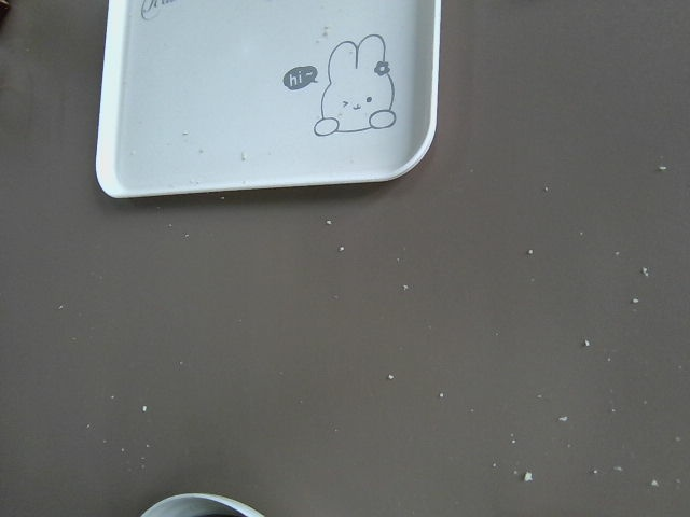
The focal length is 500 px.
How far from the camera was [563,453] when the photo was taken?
0.254 metres

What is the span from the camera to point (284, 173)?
0.350 metres

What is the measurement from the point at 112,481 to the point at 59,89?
0.374m

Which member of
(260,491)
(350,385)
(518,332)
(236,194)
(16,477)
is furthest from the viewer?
(16,477)

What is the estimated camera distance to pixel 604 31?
259 mm

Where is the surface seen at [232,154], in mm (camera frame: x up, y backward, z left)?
(77, -374, 86)

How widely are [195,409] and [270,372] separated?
3.02 inches

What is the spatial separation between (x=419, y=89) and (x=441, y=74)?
0.050 feet

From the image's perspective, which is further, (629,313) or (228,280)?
(228,280)

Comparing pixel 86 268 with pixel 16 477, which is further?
pixel 16 477

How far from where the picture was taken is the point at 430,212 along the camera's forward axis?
298 millimetres

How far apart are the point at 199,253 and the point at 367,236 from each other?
14.4cm

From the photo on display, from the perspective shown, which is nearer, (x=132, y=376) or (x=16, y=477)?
(x=132, y=376)

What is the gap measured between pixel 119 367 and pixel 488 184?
335 mm

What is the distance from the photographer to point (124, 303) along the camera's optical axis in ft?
1.390

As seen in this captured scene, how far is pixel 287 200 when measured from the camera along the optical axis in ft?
1.146

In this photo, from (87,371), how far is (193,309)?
138 millimetres

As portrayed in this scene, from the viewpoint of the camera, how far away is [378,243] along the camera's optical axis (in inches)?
12.31

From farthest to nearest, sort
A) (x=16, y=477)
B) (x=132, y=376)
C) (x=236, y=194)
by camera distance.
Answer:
(x=16, y=477), (x=132, y=376), (x=236, y=194)

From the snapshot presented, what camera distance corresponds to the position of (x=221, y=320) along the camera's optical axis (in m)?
0.370

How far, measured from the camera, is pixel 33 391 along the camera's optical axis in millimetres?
478

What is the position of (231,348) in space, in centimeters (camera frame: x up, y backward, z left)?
(-6.7, -36.4, 8.4)

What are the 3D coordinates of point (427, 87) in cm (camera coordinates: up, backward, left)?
(10.1, -29.8, -4.8)
